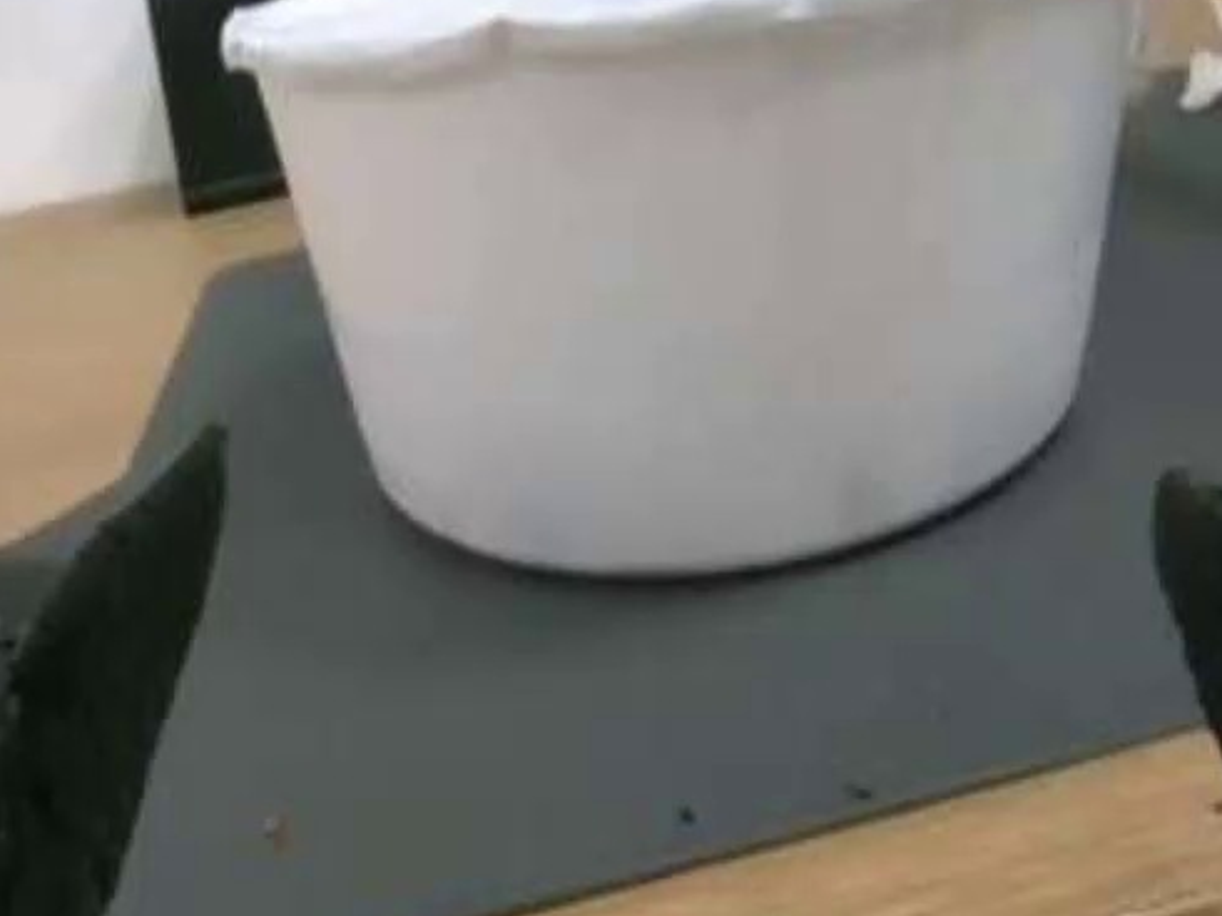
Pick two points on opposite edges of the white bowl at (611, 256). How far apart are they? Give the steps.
Actual size ≈ 17.6 cm
Edge pixels: (327, 306), (1114, 169)
Size in the image = sqrt((1114 - 327)^2 + (306 - 169)^2) = 799 px
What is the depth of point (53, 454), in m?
0.39
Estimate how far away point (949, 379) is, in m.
0.25
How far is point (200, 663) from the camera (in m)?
0.27
